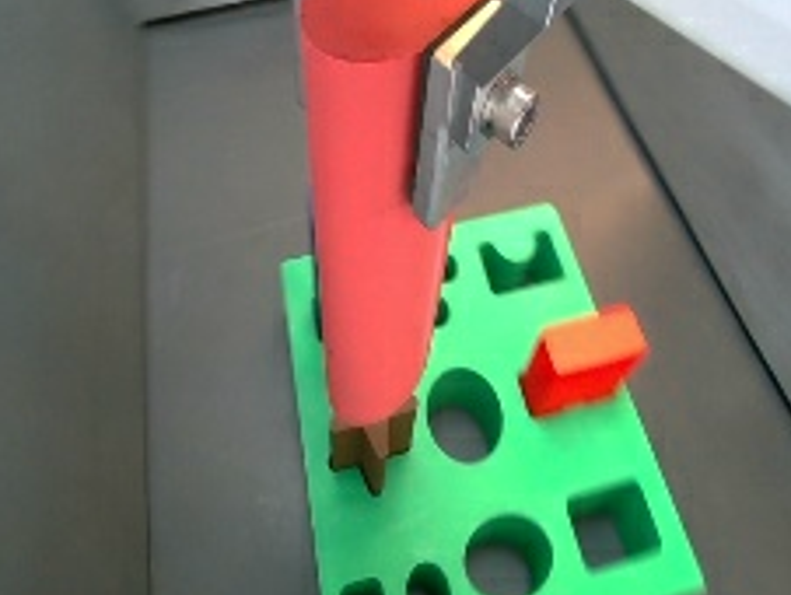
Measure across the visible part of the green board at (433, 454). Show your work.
True size ~ 22.8 cm
Edge pixels: (308, 482), (636, 411)
Apparent size = sqrt((636 - 308)**2 + (482 - 411)**2) = 336 px
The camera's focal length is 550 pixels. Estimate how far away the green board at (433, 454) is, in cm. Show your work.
Distance from the camera = focal length * true size / apparent size = 550 * 22.8 / 336 = 37.3 cm
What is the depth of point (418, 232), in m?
0.165
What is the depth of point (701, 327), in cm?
46.3
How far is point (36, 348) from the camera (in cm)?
37.5
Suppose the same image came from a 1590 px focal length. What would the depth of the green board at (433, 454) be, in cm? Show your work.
Distance from the camera = focal length * true size / apparent size = 1590 * 22.8 / 336 = 107.9 cm
